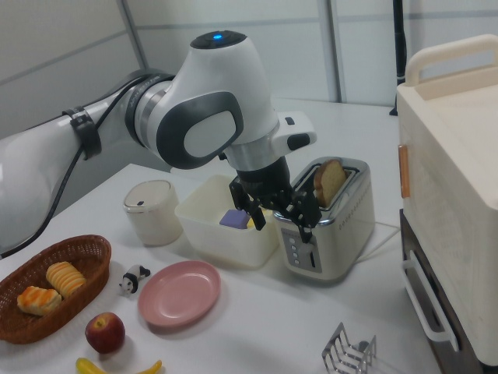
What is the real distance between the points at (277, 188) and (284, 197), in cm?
2.4
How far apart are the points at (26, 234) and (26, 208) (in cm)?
3.0
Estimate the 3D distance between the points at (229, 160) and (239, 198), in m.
0.124
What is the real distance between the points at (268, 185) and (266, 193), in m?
0.016
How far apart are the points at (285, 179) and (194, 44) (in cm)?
23.1
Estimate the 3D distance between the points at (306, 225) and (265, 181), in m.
0.108
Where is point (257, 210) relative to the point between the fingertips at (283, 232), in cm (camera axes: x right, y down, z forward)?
-4.4, -3.6, 0.4
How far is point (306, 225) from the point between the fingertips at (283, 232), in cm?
7.0
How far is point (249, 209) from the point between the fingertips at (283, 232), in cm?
7.1
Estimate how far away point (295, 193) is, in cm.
69.9
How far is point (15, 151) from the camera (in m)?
0.492
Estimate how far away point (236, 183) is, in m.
0.756
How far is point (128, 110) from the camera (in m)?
0.605
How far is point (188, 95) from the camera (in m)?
0.548
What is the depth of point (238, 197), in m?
0.768
